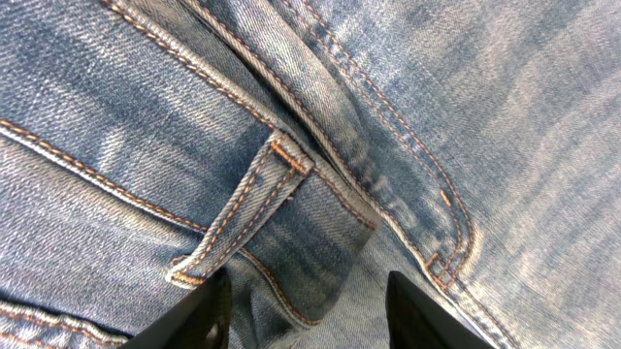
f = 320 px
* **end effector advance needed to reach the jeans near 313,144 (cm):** 2.7
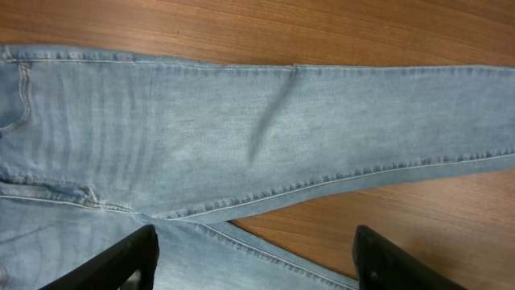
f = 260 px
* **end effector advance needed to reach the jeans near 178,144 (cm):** 26.1
